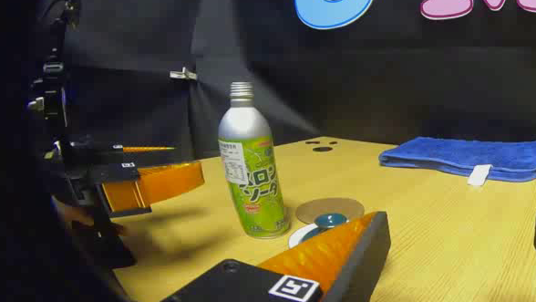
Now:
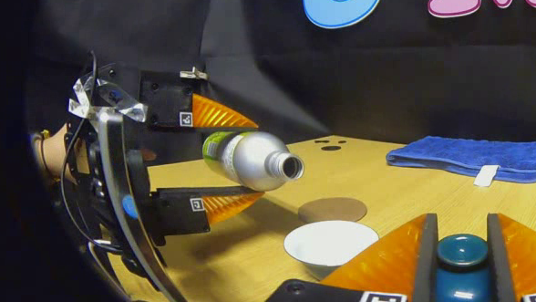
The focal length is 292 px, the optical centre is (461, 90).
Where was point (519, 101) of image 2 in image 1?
[509, 102]
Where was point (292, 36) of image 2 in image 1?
[283, 37]
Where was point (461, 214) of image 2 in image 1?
[457, 212]
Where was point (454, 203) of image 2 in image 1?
[449, 201]
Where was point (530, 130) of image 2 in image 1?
[520, 130]
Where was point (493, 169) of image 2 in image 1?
[486, 168]
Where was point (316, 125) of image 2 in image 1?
[307, 126]
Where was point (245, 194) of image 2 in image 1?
moved
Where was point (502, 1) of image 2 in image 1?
[494, 4]
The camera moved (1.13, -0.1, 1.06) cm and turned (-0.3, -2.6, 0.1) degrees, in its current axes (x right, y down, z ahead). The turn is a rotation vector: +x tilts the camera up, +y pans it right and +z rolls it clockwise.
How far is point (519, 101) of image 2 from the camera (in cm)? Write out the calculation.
Same point in image 1: (509, 102)
Lens distortion: small
Without the rotation = (509, 102) rotated by (0.3, 2.6, -0.1) degrees = (523, 100)
Disparity in x = 523 - 519 = 4 px, too small to triangulate
Depth ≈ 63.9 cm
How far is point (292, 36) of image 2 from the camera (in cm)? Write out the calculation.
Same point in image 1: (283, 37)
Lens distortion: too large to triangulate
Depth ≈ 89.5 cm
